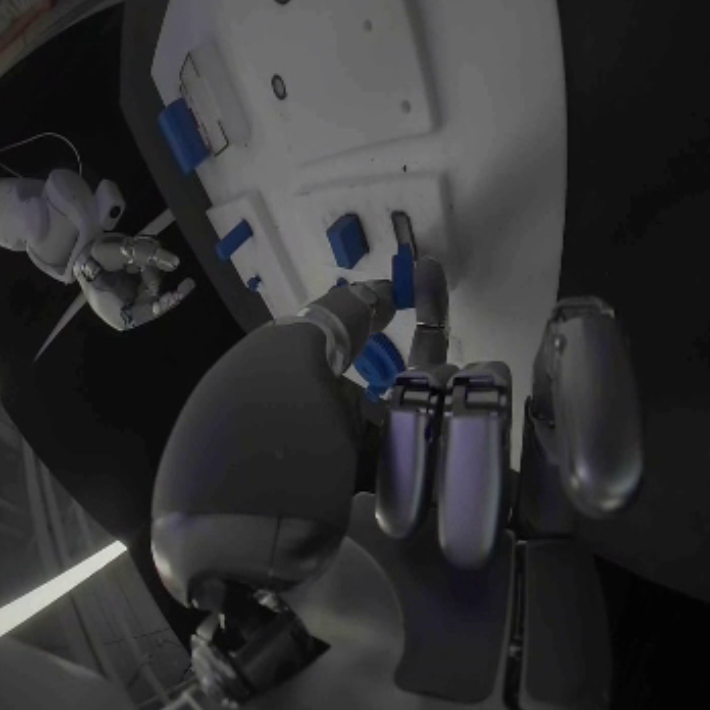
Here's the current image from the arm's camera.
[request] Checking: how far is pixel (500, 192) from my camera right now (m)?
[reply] 0.097 m
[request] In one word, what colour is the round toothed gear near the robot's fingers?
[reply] Blue
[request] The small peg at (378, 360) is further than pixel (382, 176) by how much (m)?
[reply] 0.104 m
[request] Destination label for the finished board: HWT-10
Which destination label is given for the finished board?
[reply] HWT-10
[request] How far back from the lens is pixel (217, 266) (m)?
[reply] 0.523 m
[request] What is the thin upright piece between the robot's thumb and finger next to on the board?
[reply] It is next to a slot in the board.
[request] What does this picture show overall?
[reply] A metallic robot hand is reaching toward a pale board fitted with several coloured parts, with another robot hand off to the left.
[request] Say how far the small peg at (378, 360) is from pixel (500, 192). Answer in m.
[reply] 0.153 m
